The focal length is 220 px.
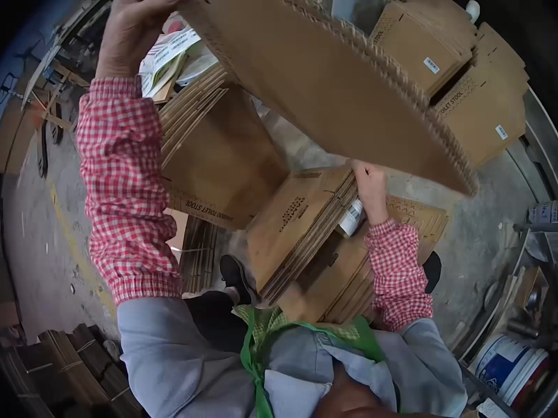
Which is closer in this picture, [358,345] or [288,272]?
[358,345]

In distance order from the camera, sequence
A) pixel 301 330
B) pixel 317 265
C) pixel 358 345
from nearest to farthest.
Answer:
pixel 358 345
pixel 301 330
pixel 317 265

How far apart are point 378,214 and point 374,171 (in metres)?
0.080

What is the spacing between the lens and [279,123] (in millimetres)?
854

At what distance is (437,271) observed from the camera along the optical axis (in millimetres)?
405

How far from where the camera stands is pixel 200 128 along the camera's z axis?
0.435 meters

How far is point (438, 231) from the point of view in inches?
15.78

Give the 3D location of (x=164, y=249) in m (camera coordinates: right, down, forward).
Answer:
(-0.128, 0.045, 0.212)

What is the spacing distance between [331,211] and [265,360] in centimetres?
27.8

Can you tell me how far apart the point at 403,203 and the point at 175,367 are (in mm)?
598

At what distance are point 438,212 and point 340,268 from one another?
289mm

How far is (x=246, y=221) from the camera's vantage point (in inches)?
34.31

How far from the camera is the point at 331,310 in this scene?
1.385 feet

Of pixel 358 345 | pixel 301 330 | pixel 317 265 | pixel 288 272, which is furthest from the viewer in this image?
pixel 317 265

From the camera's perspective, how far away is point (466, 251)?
75.1cm

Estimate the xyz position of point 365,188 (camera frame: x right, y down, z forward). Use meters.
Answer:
(0.156, -0.038, 0.363)

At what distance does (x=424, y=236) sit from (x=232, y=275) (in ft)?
2.304

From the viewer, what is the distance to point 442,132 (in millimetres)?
90

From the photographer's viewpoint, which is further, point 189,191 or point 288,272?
point 189,191

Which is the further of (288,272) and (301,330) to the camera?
(288,272)

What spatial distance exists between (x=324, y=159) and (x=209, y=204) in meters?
0.495

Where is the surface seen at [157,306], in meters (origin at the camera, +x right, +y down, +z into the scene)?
(-0.119, 0.092, 0.167)

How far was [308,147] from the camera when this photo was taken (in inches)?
35.21
